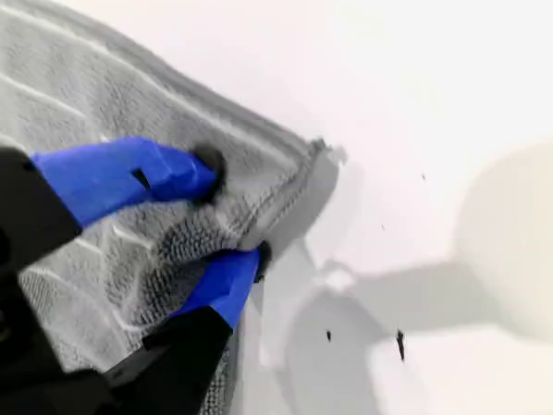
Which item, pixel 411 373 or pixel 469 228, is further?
pixel 411 373

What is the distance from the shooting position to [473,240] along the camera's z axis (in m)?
0.10

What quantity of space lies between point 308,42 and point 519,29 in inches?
1.81

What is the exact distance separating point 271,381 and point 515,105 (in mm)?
116

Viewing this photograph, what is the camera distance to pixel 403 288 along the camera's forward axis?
0.11 metres

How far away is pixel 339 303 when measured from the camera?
0.12 metres

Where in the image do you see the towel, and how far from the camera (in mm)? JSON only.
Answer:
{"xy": [68, 89], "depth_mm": 139}

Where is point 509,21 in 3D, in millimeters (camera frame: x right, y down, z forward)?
(47, -37, 83)

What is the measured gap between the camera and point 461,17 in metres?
0.09

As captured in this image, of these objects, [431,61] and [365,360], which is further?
[365,360]

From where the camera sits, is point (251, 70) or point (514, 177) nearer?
point (514, 177)

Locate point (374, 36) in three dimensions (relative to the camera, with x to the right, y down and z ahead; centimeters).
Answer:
(2.3, -3.9, 9.6)

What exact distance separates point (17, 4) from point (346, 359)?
0.523ft

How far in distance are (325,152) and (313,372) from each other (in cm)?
7.5

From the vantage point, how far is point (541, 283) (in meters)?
0.10

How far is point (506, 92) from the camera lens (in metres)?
0.09

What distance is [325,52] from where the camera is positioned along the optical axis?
0.336 feet

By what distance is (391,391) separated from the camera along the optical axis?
12.8 centimetres
